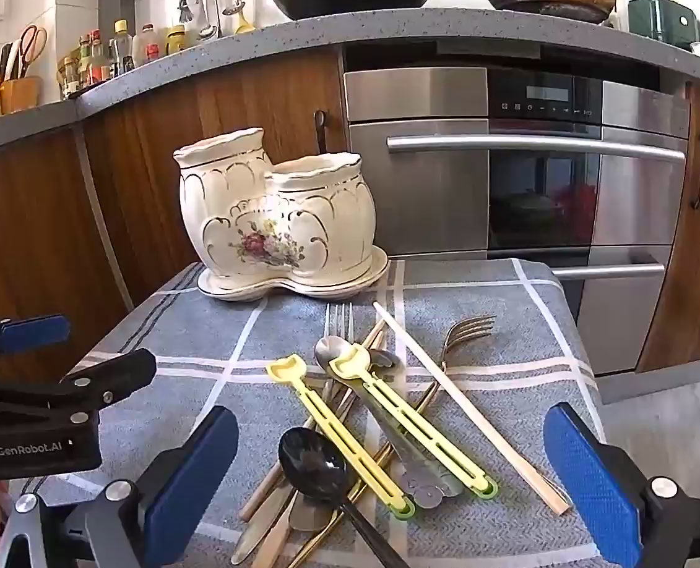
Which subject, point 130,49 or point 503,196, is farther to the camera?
point 130,49

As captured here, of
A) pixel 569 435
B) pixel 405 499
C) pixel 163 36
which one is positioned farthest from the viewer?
pixel 163 36

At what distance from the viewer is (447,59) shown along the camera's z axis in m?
0.543

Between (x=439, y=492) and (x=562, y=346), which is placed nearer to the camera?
(x=439, y=492)

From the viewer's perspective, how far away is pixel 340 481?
16.3 centimetres

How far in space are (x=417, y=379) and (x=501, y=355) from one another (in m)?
0.062

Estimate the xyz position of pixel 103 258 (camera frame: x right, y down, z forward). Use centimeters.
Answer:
(-46.4, -5.3, 60.7)

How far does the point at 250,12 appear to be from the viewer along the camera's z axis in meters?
0.871

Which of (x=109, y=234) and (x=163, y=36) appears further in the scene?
(x=163, y=36)

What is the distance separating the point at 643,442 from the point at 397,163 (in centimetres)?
79.6

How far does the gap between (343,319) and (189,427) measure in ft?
0.478

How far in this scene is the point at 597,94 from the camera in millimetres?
439

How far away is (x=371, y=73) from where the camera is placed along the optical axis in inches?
18.54

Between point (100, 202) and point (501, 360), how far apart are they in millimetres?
691

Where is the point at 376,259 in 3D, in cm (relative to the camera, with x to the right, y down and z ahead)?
(2.4, -2.2, 34.7)

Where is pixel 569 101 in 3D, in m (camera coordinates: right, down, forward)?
(0.317, -0.281, 0.452)

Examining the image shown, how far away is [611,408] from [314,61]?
946 mm

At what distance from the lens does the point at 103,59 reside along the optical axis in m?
0.710

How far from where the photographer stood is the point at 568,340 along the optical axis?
0.239 m

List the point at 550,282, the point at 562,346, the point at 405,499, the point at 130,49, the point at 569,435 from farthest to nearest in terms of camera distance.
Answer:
the point at 130,49
the point at 550,282
the point at 562,346
the point at 405,499
the point at 569,435

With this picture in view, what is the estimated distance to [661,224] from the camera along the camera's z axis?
1.685ft

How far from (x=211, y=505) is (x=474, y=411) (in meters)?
0.152

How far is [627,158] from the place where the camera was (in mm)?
472
